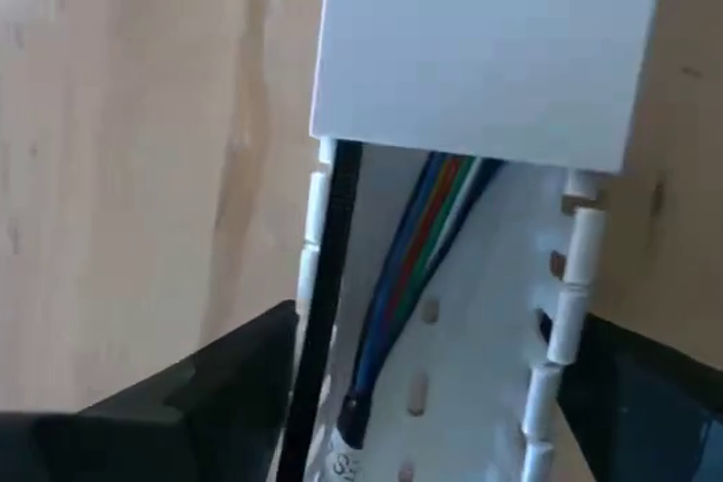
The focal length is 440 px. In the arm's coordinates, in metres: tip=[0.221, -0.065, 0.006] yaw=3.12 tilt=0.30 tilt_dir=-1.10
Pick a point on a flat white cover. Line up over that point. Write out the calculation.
Flat white cover: pixel (482, 76)
Where the gripper would land: (417, 318)
Gap right in the image ≈ 0.013 m
Gap up in the image ≈ 0.049 m
Image right, in the arm's axes = (cos(yaw), sin(yaw)) = (cos(3.12), sin(3.12)) = (-1.000, 0.022)
Image up, in the arm's axes = (-sin(yaw), cos(yaw)) = (-0.022, -1.000)
Move = gap right × image right + gap up × image up = 0.013 × (-1.000, 0.022) + 0.049 × (-0.022, -1.000) = (-0.014, -0.049) m
New position = tip + move = (0.221, -0.065) + (-0.014, -0.049) = (0.207, -0.114) m
Distance to move = √((-0.014)² + (-0.049)²) = 0.051 m
Already lined up (within 0.02 m)? 0.051 ≥ 0.02, so no
